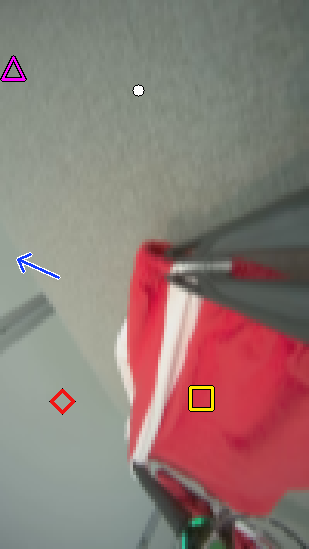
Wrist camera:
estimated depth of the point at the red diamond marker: 57.9cm
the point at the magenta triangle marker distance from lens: 12.5cm
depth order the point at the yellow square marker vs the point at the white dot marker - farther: the point at the yellow square marker
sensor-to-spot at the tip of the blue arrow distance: 54.4cm
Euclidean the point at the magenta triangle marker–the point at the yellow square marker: 25.7cm
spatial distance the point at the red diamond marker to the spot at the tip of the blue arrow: 40.6cm
